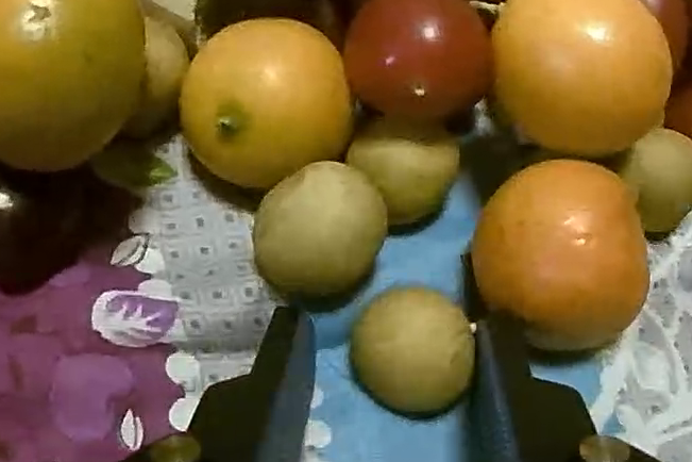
1. Because of the orange located at (562, 254), which side of the frame is the safe lane, left or right?
Left.
2. A box must be placed so both the orange located at (562, 254) and the small tan round fruit located at (414, 350) are to its left in the image. Which one should it sit just beside, the orange located at (562, 254) or the small tan round fruit located at (414, 350)?
The orange.
